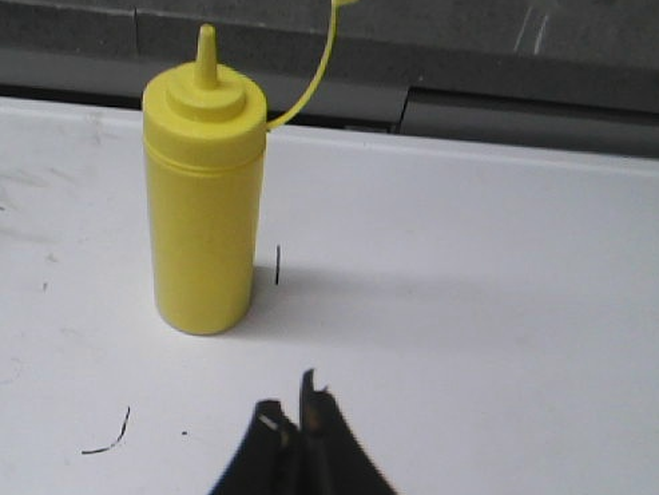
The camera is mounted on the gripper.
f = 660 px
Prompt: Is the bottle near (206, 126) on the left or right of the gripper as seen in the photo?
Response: My answer: left.

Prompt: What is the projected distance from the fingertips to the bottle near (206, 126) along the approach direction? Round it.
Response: Around 0.21 metres forward.

